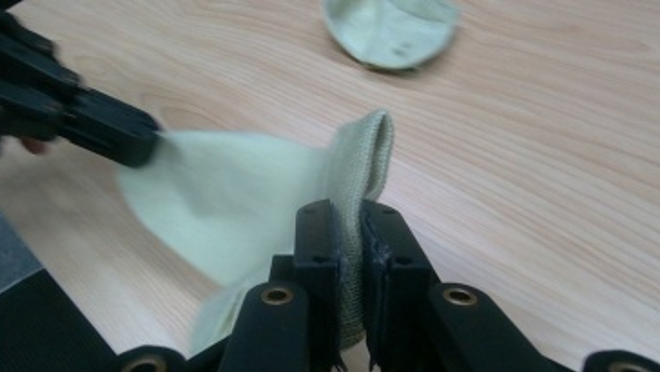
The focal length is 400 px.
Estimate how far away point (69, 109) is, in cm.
18.3
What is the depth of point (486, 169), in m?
0.22
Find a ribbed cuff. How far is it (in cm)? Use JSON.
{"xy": [363, 171], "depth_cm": 10.0}
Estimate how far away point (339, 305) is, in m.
0.09
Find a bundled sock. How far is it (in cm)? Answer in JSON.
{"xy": [390, 31], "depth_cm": 28.3}
